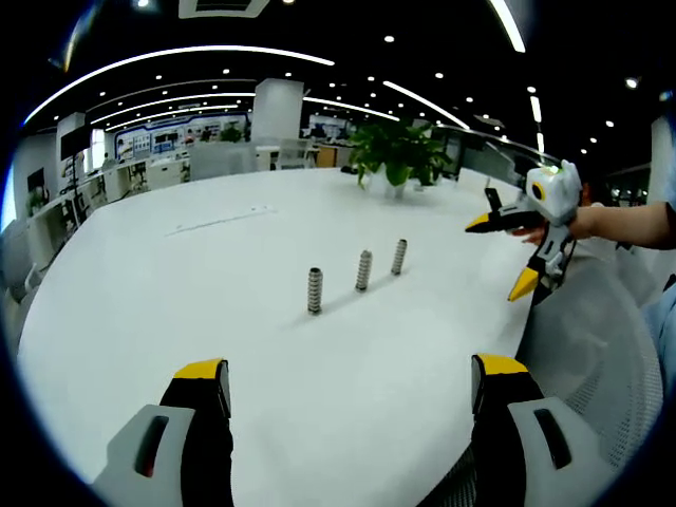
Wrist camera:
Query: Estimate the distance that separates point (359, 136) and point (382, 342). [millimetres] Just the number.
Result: 789
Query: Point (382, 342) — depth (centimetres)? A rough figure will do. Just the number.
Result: 23
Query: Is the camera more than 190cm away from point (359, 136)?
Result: nope
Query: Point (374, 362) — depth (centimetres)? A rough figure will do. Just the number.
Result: 21
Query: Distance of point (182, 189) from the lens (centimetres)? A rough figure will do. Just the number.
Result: 70
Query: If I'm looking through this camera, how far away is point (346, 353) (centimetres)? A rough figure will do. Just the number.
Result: 22
